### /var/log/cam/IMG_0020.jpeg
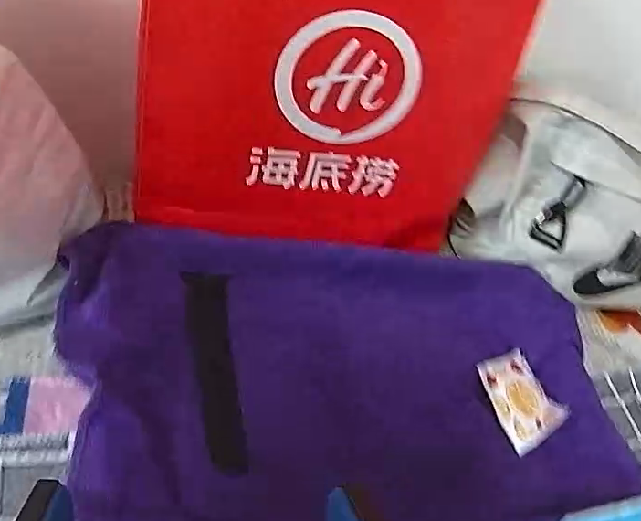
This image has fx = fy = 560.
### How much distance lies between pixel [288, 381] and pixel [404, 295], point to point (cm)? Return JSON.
{"answer_cm": 11.8}

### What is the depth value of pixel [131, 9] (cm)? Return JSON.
{"answer_cm": 34.2}

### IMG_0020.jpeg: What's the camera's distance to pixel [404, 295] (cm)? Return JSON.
{"answer_cm": 40.1}

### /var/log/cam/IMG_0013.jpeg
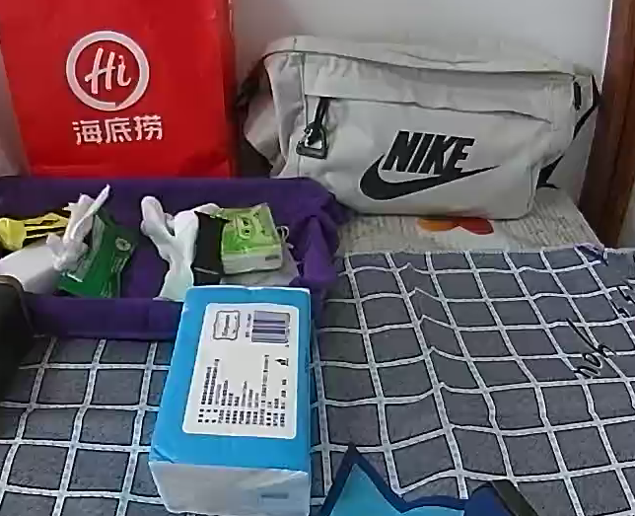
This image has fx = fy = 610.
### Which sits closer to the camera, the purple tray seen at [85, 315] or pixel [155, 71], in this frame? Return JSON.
{"answer": "purple tray seen at [85, 315]"}

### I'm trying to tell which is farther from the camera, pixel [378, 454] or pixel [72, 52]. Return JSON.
{"answer": "pixel [72, 52]"}

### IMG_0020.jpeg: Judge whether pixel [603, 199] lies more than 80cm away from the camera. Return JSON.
{"answer": false}

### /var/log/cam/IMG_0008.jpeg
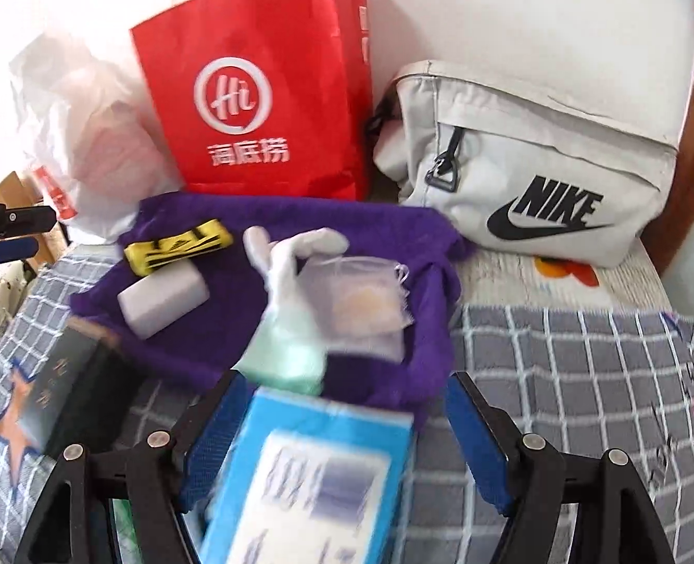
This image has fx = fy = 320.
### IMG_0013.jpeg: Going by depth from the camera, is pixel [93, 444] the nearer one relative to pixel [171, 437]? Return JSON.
{"answer": false}

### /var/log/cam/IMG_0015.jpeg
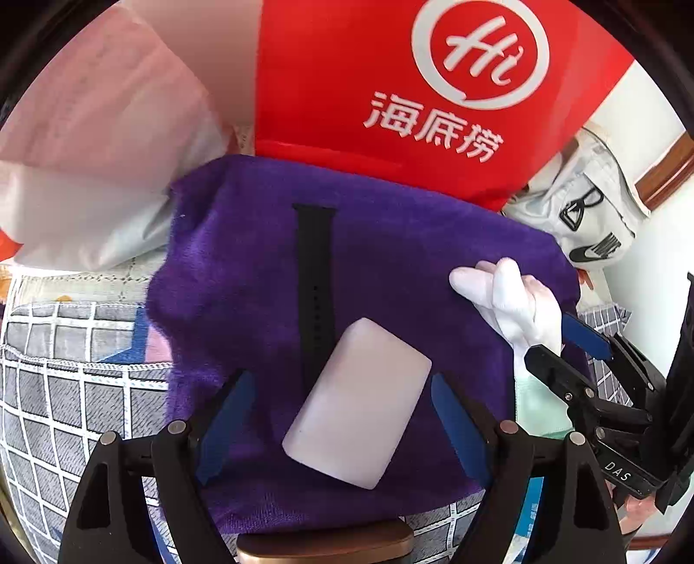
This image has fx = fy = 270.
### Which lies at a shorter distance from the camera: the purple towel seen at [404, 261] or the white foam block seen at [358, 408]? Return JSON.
{"answer": "white foam block"}

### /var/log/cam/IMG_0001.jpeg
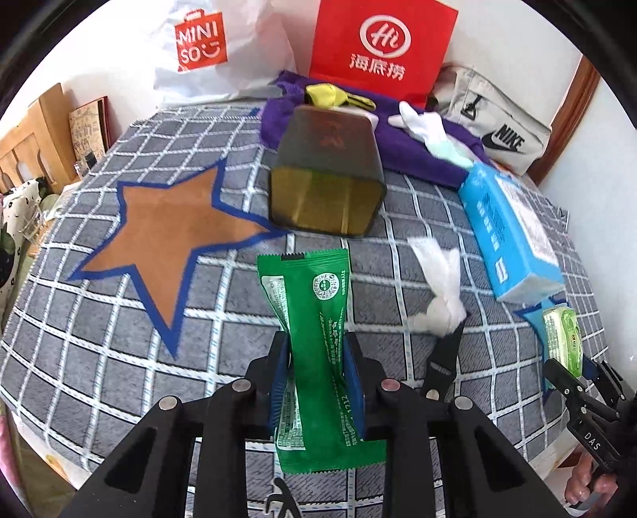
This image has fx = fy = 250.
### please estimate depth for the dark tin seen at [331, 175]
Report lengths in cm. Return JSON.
{"answer_cm": 14.4}

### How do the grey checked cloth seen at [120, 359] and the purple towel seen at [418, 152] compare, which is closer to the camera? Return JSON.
{"answer": "grey checked cloth"}

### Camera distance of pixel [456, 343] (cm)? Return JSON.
{"answer_cm": 16.2}

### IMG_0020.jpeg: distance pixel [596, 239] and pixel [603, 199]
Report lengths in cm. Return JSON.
{"answer_cm": 3.4}

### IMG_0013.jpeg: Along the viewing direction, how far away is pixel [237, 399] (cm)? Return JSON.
{"answer_cm": 34.3}

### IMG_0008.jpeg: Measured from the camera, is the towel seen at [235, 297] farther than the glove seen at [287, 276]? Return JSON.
{"answer": true}

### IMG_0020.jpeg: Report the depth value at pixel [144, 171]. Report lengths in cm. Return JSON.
{"answer_cm": 32.1}

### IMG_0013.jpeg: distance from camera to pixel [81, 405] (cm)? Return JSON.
{"answer_cm": 39.9}

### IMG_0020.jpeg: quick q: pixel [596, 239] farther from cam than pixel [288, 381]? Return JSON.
{"answer": true}

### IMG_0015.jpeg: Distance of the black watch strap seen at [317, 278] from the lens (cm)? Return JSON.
{"answer_cm": 16.9}

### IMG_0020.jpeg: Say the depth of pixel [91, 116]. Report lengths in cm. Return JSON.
{"answer_cm": 38.5}

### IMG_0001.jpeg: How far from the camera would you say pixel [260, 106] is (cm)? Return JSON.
{"answer_cm": 30.3}

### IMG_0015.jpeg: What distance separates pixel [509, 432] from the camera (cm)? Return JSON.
{"answer_cm": 6.6}

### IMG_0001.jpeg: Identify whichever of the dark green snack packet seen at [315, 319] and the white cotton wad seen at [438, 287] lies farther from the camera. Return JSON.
{"answer": "white cotton wad"}

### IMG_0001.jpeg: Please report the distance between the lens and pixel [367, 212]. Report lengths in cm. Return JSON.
{"answer_cm": 17.0}

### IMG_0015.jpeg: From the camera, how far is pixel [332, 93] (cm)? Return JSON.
{"answer_cm": 11.3}

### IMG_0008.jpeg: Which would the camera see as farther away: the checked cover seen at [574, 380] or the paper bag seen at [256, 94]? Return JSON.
{"answer": "paper bag"}

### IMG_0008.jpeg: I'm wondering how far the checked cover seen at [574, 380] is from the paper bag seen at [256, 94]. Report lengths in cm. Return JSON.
{"answer_cm": 37.5}

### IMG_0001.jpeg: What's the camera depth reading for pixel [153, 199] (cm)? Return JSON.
{"answer_cm": 18.5}

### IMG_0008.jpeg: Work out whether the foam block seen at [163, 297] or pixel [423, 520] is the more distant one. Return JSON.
{"answer": "foam block seen at [163, 297]"}

